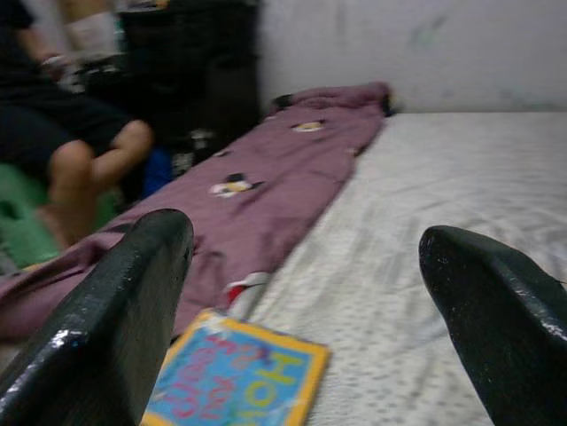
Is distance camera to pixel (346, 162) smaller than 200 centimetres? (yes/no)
Yes.

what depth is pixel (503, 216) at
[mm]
640

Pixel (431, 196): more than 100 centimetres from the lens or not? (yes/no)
No.

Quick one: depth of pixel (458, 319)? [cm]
8.3

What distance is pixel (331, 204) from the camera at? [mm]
769

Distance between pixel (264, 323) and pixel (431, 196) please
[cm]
45.6

